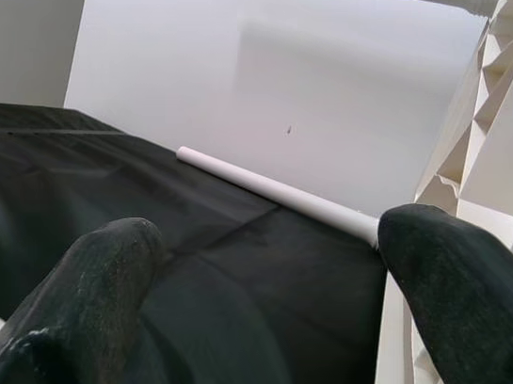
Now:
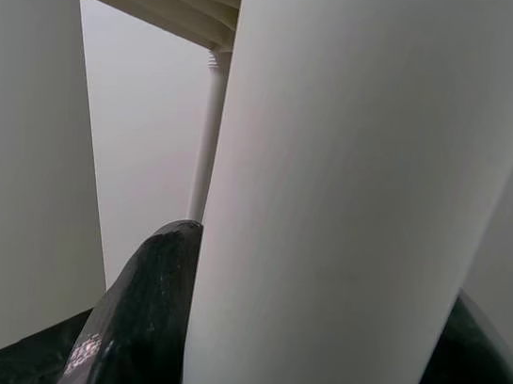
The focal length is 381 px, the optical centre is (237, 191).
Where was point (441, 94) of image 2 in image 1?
out of view
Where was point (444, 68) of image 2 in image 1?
out of view
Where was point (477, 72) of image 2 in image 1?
out of view
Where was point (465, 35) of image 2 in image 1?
out of view
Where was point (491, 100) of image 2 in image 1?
out of view
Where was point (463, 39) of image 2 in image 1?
out of view
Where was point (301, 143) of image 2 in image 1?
out of view
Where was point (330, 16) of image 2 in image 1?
out of view
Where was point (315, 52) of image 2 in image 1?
out of view
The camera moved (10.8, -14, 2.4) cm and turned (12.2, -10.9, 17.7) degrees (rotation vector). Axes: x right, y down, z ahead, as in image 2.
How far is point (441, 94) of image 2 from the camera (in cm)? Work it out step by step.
In image 1: out of view, so can't triangulate
Estimated depth ≈ 5.6 cm
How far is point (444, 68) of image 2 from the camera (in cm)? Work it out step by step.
In image 1: out of view, so can't triangulate
Estimated depth ≈ 5.6 cm
